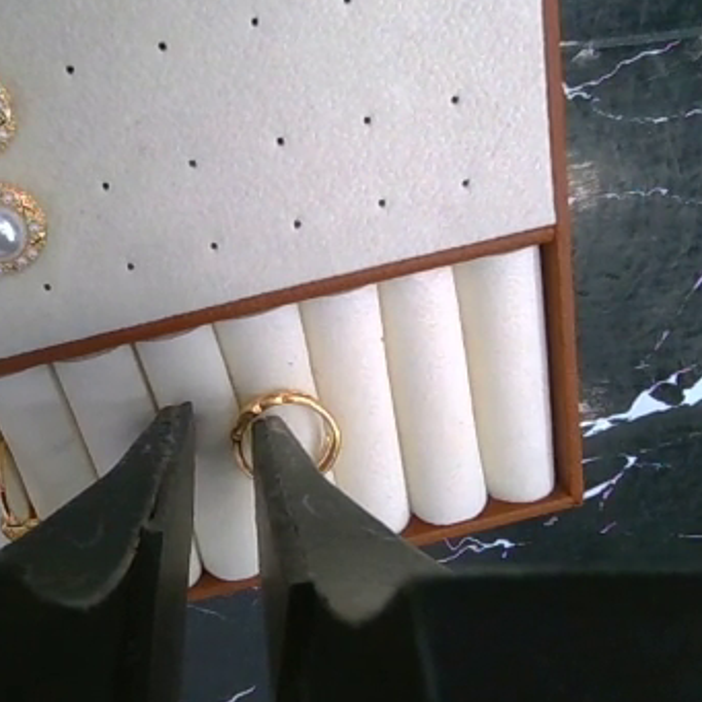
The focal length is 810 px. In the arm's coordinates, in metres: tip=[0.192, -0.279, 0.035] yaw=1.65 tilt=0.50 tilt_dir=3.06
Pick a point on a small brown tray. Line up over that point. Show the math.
Small brown tray: at (563, 344)
Spot straight below the gripper: (228, 426)
Error right in the picture ≈ 0.063 m
Error up in the picture ≈ 0.016 m
Picture right, in the arm's axes = (cos(yaw), sin(yaw)) = (cos(1.65), sin(1.65)) = (-0.079, 0.997)
Picture up, in the arm's axes = (-sin(yaw), cos(yaw)) = (-0.997, -0.079)
Move = error right × picture right + error up × picture up = 0.063 × (-0.079, 0.997) + 0.016 × (-0.997, -0.079) = (-0.021, 0.062) m
Goal = tip + move = (0.192, -0.279) + (-0.021, 0.062) = (0.171, -0.217) m
Distance to move = √((-0.021)² + 0.062²) = 0.065 m
Lined up already (within 0.02 m)? 0.065 ≥ 0.02, so no
